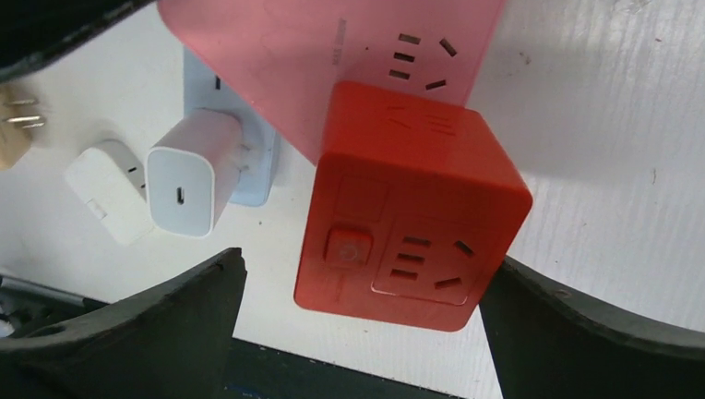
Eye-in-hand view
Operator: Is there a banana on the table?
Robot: No, there isn't.
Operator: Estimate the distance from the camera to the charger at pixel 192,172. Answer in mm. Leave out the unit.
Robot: 158
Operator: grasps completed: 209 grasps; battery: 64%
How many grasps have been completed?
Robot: 209 grasps
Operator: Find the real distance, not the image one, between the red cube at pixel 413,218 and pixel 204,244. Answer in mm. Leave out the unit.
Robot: 214
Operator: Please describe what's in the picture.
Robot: A red cube-shaped power socket sits between two dark gripper fingers, with a pink socket piece, a white charger and other plugs and adapters on a pale tabletop.
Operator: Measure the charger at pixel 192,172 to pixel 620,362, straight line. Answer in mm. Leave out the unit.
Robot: 147
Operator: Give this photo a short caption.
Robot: Red cube socket between gripper fingers
